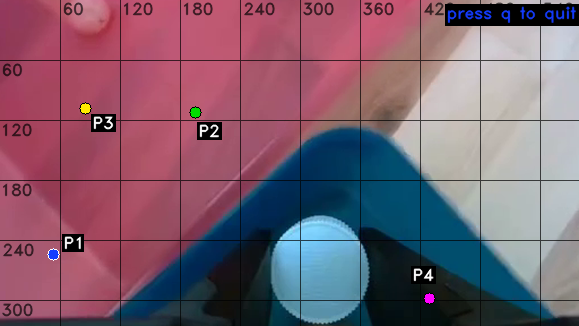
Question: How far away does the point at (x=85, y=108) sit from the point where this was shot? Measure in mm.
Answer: 171 mm

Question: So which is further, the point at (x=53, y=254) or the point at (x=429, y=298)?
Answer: The point at (x=53, y=254)

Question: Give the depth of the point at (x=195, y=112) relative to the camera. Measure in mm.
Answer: 172 mm

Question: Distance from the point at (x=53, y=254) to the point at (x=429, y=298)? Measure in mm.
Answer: 171 mm

